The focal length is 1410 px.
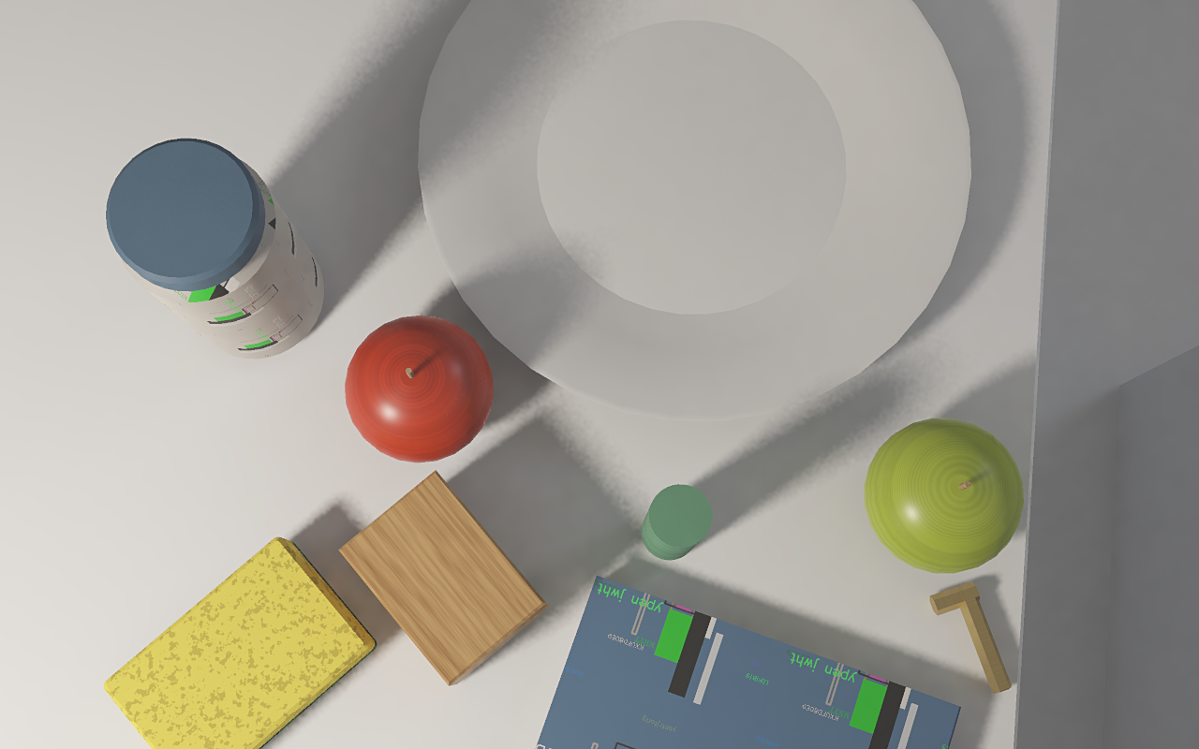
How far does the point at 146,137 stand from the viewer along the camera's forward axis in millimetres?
678

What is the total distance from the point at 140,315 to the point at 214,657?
168 mm

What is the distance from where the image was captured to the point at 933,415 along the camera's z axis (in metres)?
0.656

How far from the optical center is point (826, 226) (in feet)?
2.195

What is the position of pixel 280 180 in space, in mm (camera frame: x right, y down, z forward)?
(-153, -93, 675)

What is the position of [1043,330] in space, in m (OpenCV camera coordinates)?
(0.497, -0.049, 1.571)

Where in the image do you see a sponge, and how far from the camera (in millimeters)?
(243, 657), 603 millimeters

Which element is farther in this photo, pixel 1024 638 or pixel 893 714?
pixel 1024 638

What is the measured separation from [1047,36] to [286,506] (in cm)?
43.3

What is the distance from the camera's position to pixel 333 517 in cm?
64.3

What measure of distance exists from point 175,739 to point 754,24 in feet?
1.392

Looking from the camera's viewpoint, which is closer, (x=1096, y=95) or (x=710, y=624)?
(x=710, y=624)

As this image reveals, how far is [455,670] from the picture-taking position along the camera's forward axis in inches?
23.08

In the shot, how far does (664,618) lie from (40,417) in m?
0.302

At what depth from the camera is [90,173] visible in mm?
674

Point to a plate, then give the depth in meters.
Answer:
(695, 191), 0.672 meters

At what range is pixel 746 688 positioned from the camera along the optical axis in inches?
24.21

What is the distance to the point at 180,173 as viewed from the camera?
0.537m

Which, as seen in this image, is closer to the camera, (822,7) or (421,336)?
(421,336)
